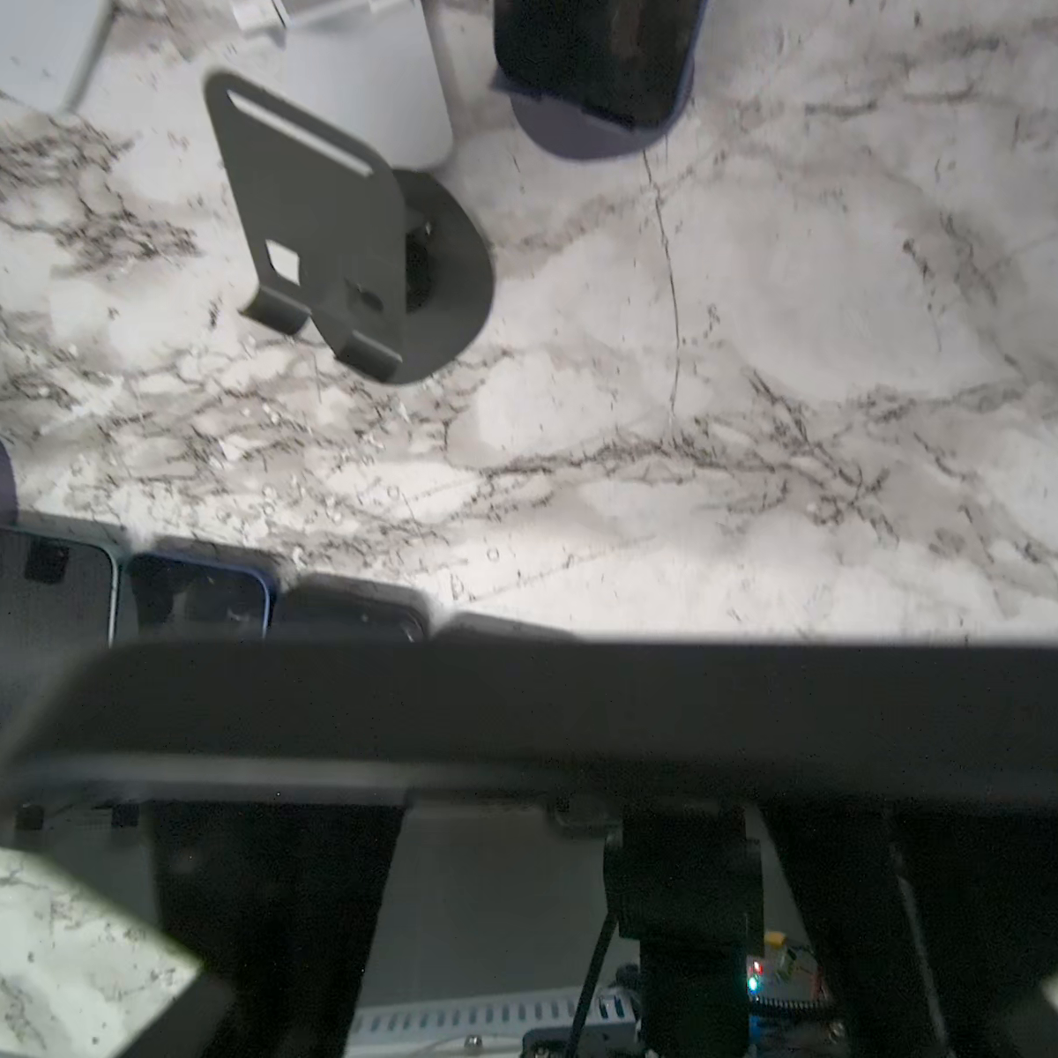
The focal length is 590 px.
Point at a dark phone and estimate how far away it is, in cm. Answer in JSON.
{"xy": [599, 53], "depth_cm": 20.1}
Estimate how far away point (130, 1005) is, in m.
0.293
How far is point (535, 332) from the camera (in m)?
0.268
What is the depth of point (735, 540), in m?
0.268
